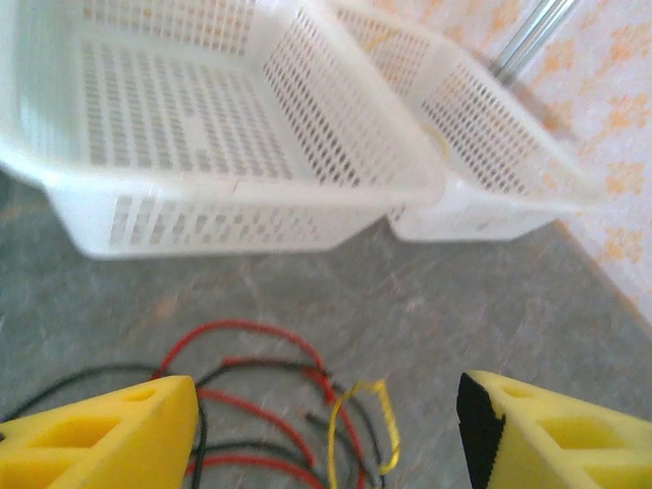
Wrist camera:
What lateral and vertical jog brings the TCP onto the line toward the white basket seen at column 179, row 126? A rough figure will do. Reply in plain English. -> 13 cm left and 1 cm up, then it's aligned.
how much further does the gripper need to advance to be level with the white basket seen at column 179, row 126
A rough figure will do. Reply in plain English. -> It's 29 cm.
